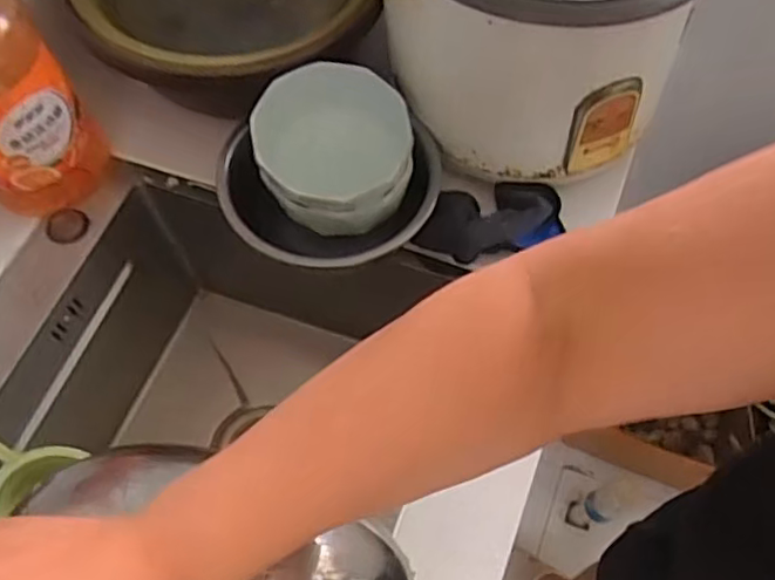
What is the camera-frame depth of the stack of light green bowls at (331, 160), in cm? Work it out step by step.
Edge pixels: (329, 61), (329, 237)
True span across the line of sight ≈ 16.4 cm
Span in pixels = 237 - 61 = 176 px
Focal length ≈ 710 px
Depth = focal length × true span / span in pixels = 710 × 16.4 / 176 = 66.2 cm
